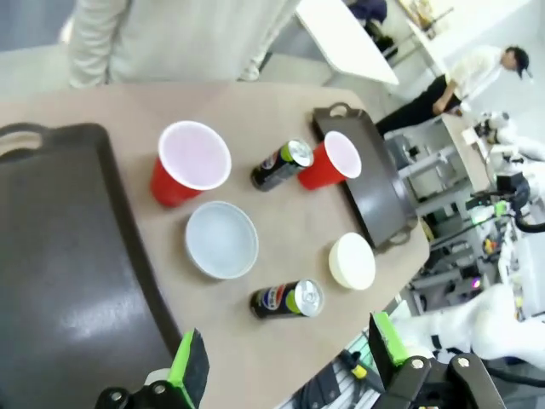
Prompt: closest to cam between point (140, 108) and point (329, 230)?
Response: point (140, 108)

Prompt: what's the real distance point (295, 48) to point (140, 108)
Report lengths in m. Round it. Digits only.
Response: 2.07

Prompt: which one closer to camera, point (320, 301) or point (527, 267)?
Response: point (320, 301)

